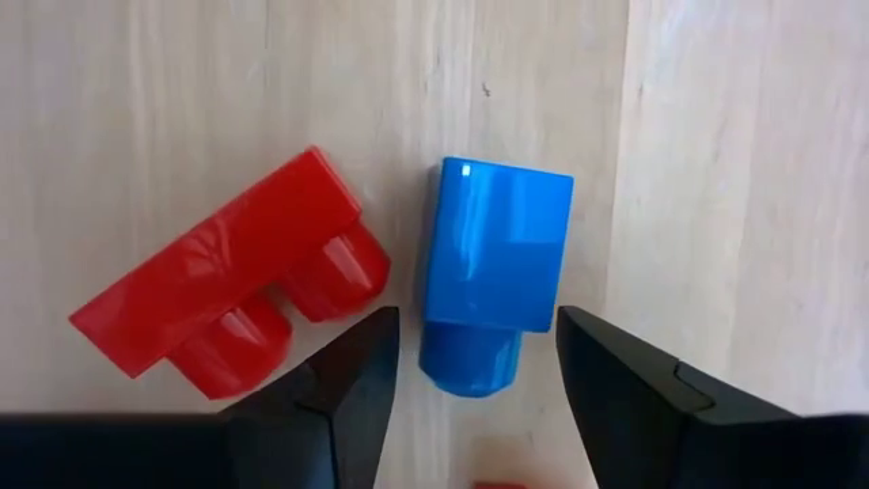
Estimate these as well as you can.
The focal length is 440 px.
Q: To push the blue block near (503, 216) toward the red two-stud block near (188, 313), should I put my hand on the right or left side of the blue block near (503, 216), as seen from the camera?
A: right
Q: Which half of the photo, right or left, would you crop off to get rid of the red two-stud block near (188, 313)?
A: left
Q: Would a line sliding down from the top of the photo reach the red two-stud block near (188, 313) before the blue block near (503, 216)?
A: no
